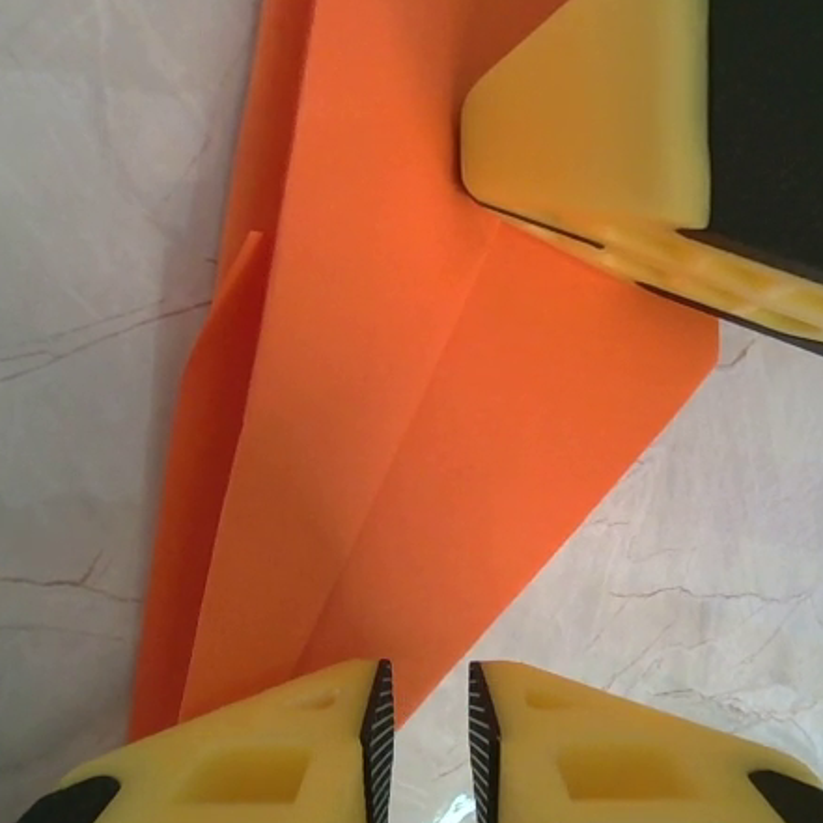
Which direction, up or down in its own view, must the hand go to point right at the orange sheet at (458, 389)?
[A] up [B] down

[A] up

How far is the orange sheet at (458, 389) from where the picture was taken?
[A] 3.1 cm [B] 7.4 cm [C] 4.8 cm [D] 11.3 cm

[D] 11.3 cm

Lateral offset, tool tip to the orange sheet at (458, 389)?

0.5 cm right

